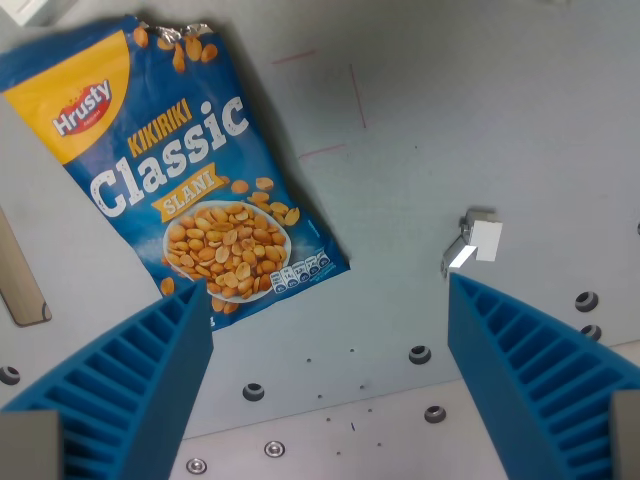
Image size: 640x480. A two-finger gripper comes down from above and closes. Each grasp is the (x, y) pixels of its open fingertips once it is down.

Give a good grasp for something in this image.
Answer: [[442, 234], [503, 257]]

